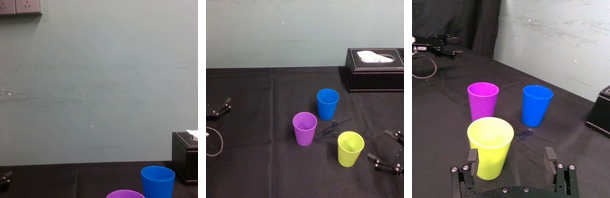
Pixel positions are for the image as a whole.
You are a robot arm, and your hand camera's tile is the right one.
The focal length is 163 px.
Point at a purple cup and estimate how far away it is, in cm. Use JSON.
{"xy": [483, 99], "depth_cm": 31.4}
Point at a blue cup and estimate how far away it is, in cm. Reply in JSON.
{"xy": [536, 105], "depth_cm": 33.6}
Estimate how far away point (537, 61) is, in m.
0.92
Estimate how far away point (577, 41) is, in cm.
73.0
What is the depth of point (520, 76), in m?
0.64
